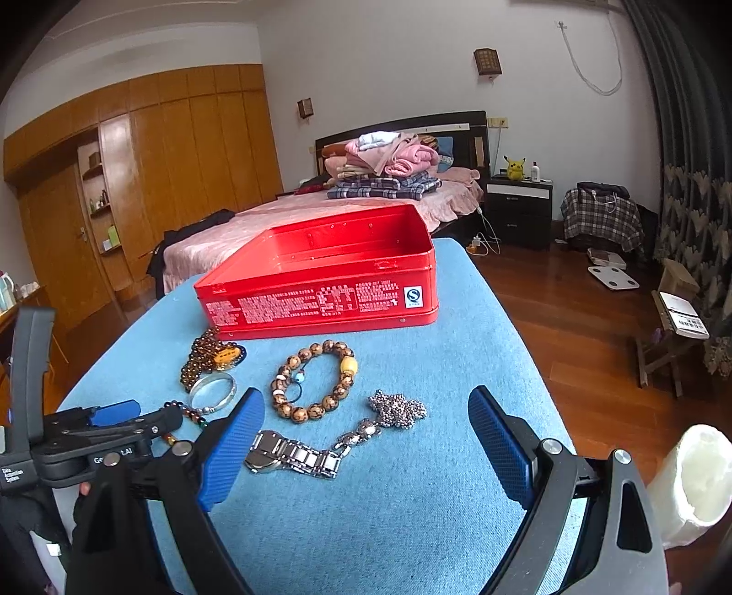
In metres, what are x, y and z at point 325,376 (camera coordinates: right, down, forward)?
(-0.032, 0.050, 0.213)

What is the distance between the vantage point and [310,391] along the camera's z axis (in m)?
0.202

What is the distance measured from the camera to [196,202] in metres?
2.687

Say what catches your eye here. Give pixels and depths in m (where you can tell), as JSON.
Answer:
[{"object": "white roll", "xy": [686, 485]}, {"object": "silver bangle", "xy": [213, 392]}, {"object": "gold-brown bead necklace", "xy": [206, 355]}, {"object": "brown wooden bead bracelet", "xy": [316, 380]}, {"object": "open red tin box", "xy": [330, 284], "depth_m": 0.236}, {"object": "silver chain", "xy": [396, 410]}]

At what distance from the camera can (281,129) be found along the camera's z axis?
3.071 metres

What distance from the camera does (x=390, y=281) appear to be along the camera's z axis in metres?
0.231

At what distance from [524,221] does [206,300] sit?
196.6 centimetres

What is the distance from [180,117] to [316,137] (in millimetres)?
1727

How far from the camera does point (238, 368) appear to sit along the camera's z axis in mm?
238

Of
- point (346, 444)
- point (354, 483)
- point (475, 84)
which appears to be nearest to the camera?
point (354, 483)

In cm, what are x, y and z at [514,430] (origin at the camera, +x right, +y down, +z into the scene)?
(4.6, 3.7, 7.4)

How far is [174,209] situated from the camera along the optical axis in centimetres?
248.0

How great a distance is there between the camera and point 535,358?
0.857 m

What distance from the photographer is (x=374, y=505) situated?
12.0cm

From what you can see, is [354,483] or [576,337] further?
[576,337]

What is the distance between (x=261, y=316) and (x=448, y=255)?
28.0 cm

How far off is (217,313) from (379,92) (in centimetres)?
282.7

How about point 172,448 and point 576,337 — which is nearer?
point 172,448
